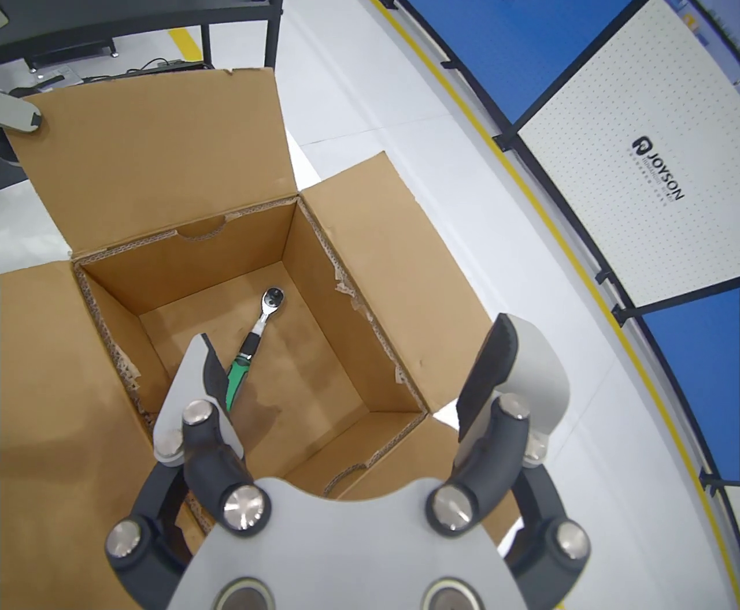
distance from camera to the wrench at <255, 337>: 394 mm
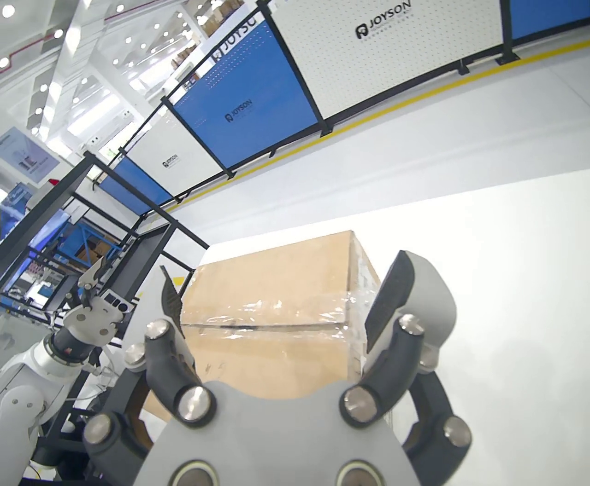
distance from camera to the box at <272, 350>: 233 mm
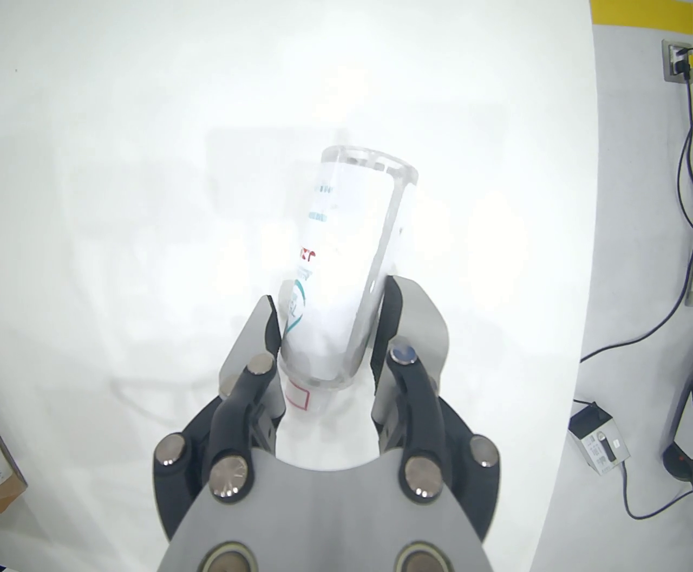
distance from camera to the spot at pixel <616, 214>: 703 mm
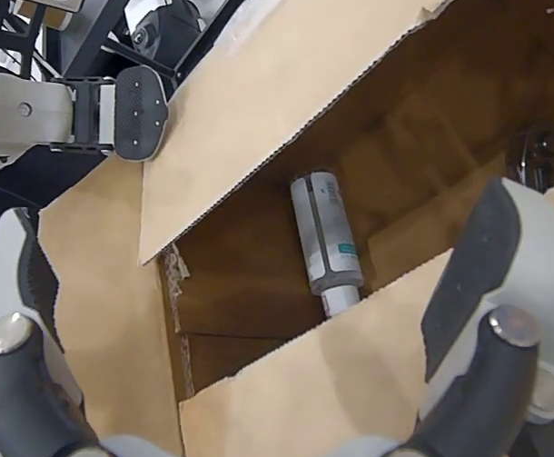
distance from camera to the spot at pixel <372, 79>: 315 mm
